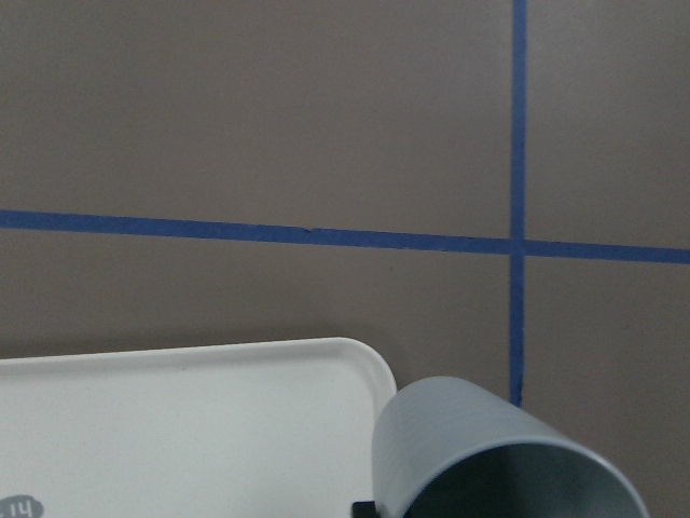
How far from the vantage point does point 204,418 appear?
30.4 cm

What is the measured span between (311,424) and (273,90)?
22.2 centimetres

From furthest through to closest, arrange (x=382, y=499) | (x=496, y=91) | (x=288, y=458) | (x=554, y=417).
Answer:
(x=496, y=91) → (x=554, y=417) → (x=288, y=458) → (x=382, y=499)

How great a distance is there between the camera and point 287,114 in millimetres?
342

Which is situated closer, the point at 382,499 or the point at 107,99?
the point at 382,499

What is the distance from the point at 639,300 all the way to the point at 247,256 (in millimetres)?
287

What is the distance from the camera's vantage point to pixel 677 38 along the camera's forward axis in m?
0.41

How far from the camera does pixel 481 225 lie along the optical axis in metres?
0.36

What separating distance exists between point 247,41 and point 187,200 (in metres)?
0.12

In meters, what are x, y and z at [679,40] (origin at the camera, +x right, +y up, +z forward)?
(0.274, 0.182, 0.408)

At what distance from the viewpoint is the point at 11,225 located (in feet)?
0.99

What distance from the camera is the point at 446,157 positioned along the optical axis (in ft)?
1.18

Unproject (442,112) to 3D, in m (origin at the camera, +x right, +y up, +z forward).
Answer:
(0.070, 0.108, 0.362)

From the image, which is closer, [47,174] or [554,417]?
[47,174]

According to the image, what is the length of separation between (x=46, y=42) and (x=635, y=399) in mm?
470

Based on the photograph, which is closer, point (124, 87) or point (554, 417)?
point (124, 87)

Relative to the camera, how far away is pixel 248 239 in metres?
0.33

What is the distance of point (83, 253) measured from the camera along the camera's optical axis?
0.31 meters

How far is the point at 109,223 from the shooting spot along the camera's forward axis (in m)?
0.31

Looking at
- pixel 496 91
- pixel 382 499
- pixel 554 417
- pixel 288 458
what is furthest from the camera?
pixel 496 91

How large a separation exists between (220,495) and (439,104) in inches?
11.73

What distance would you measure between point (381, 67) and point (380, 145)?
0.190 feet

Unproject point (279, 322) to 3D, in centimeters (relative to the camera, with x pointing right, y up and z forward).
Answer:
(-4.2, -3.9, 32.3)
